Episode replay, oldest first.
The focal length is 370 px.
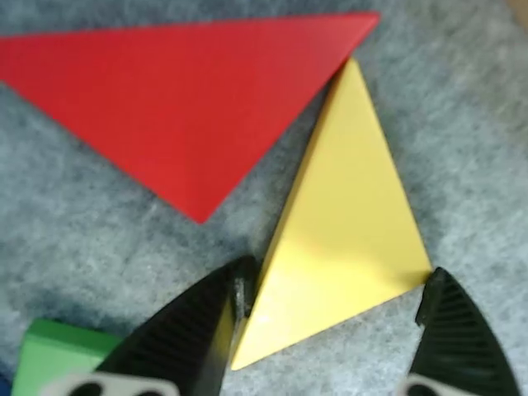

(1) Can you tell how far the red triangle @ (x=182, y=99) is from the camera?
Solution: It's about 72 millimetres away.
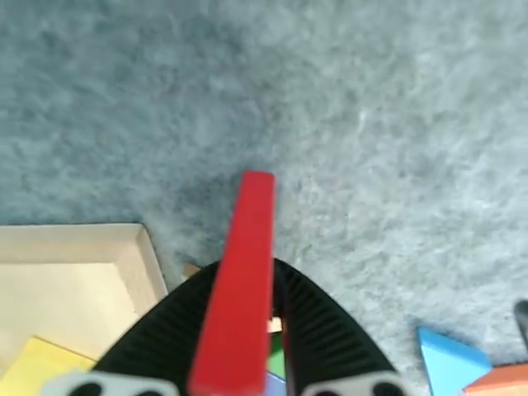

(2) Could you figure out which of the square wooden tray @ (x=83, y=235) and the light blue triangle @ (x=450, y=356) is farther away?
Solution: The light blue triangle, by depth.
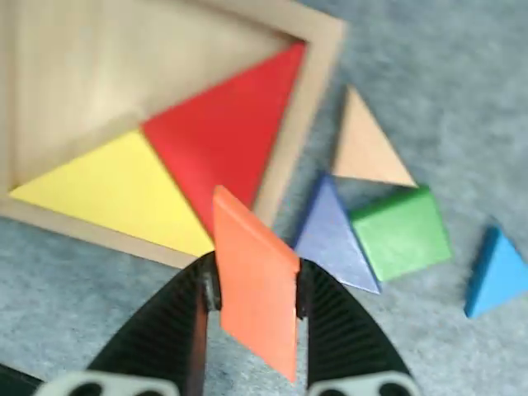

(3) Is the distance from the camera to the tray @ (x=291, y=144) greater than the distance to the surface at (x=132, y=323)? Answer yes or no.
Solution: yes
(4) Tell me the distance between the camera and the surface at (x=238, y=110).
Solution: I'd estimate 138 millimetres.
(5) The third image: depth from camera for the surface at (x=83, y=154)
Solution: I'd estimate 149 millimetres.
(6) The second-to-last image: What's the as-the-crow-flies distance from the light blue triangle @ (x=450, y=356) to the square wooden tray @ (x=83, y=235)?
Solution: About 139 millimetres.
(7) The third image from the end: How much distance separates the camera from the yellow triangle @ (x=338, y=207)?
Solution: Its depth is about 83 millimetres.
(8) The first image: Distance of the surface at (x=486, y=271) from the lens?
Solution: About 94 millimetres from the camera.
